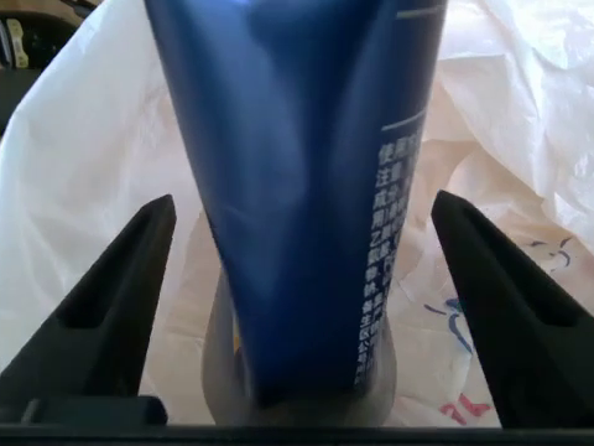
The distance from the camera to the spot at pixel (120, 300) is 0.081 m.
The distance from the camera to the spot at pixel (538, 180) is 0.187 m.
The distance from the camera to the spot at pixel (5, 67) is 0.469 m.
